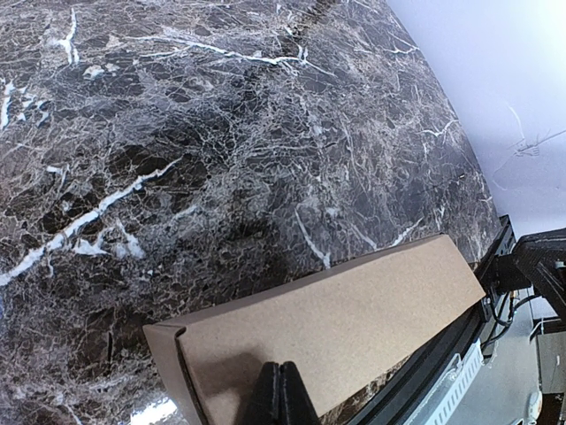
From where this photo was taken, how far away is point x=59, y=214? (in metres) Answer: Roughly 0.150 m.
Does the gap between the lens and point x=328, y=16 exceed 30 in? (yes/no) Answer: No.
